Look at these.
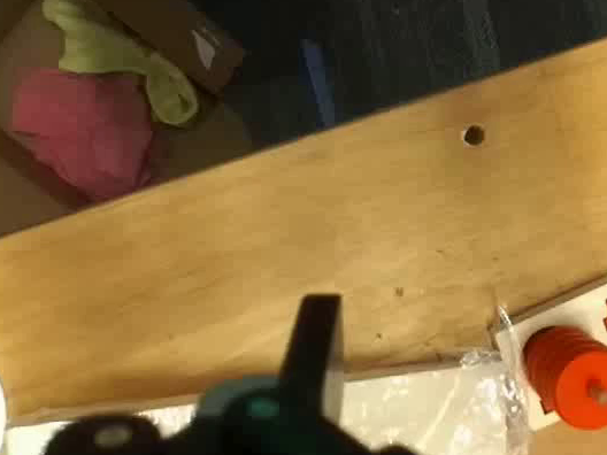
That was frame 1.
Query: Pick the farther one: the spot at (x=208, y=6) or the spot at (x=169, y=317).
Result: the spot at (x=208, y=6)
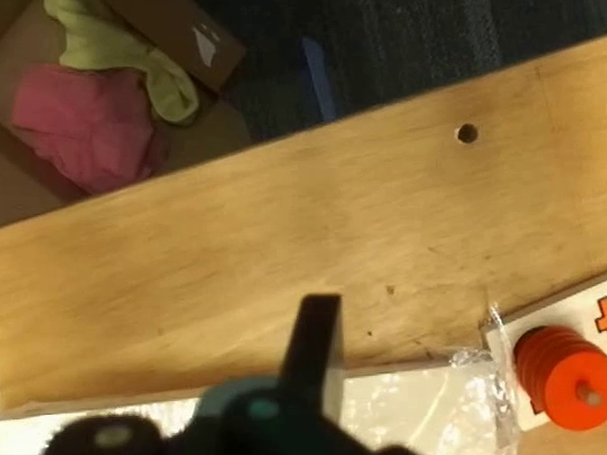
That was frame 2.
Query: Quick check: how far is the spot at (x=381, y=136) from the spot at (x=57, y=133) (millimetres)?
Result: 902 millimeters
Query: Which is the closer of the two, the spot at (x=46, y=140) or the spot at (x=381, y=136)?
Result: the spot at (x=381, y=136)
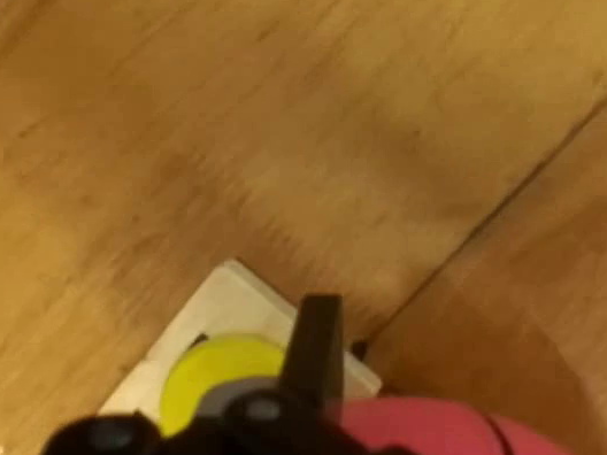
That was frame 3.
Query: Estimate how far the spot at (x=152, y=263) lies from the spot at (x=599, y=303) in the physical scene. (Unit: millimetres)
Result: 123 millimeters
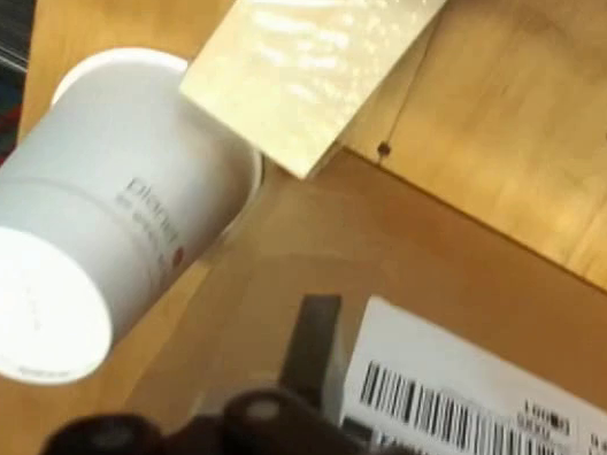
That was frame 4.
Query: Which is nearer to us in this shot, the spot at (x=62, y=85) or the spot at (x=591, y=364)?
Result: the spot at (x=591, y=364)
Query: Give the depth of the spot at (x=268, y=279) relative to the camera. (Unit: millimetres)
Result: 253 millimeters
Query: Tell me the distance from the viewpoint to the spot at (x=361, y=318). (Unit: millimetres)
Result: 255 millimeters
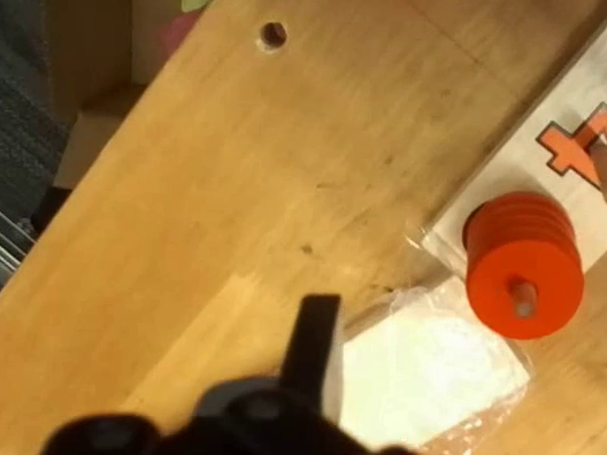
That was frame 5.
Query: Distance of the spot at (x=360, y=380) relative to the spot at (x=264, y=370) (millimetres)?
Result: 54 millimeters
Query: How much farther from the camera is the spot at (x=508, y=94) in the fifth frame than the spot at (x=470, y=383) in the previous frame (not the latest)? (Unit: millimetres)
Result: 39 millimeters
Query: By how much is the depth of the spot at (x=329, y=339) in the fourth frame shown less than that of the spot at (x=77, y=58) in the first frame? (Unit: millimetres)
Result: 1053 millimeters
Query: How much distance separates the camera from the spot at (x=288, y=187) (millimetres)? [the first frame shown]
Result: 382 millimeters
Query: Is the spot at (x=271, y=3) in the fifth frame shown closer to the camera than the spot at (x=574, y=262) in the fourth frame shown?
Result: yes
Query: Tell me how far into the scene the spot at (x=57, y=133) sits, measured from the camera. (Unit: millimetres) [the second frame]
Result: 1202 millimeters
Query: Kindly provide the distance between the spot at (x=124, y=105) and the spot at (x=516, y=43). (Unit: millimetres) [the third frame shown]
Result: 108 millimeters
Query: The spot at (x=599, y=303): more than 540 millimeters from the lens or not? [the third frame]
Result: no
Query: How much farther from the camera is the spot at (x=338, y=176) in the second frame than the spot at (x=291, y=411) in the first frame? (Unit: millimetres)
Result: 267 millimeters
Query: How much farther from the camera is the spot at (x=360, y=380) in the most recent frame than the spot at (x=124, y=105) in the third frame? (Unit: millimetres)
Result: 71 millimeters
